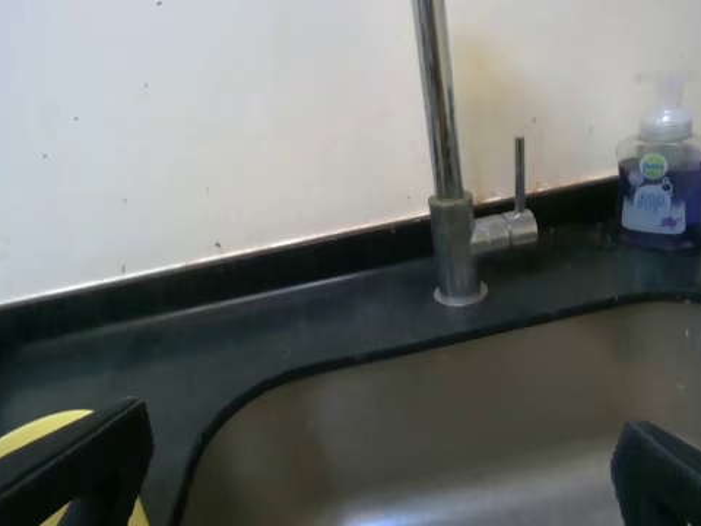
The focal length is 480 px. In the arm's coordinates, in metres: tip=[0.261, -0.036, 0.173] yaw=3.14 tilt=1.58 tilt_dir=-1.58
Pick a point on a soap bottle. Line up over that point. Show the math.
Soap bottle: pixel (666, 184)
Where the gripper would land: below the picture
Offset right in the picture: about 0.236 m
Offset up in the picture: about 0.352 m
Picture right, in the arm's axes = (cos(yaw), sin(yaw)) = (cos(3.14), sin(3.14)) = (-1.000, 0.002)
Picture up, in the arm's axes = (-sin(yaw), cos(yaw)) = (-0.002, -1.000)
Move = offset right * picture right + offset up * picture up = 0.236 * (-1.000, 0.002) + 0.352 * (-0.002, -1.000) = (-0.237, -0.352) m
New position = tip + move = (0.261, -0.036) + (-0.237, -0.352) = (0.024, -0.388) m
Distance to move = sqrt((-0.237)^2 + (-0.352)^2) = 0.424 m
Lined up before the move (within 0.02 m)? 0.424 >= 0.02, so no
